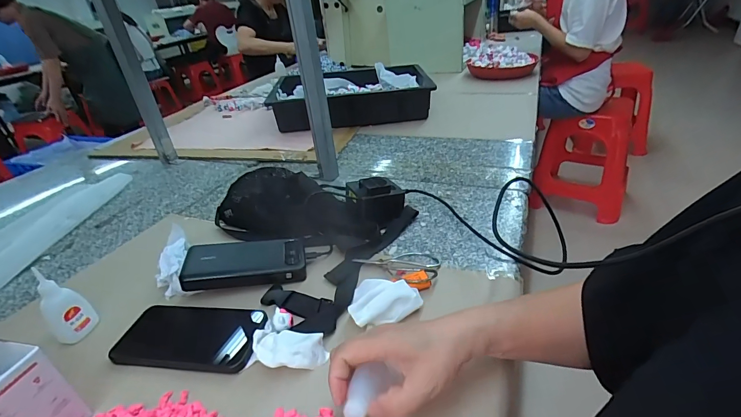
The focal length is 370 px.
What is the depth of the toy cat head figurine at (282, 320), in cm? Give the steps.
Edge pixels: (279, 307), (279, 331)
Physical span: about 2.7 cm
Apparent span = 331 - 307 = 24 px
Distance from the camera = focal length * physical span / apparent span = 370 * 2.7 / 24 = 41.6 cm
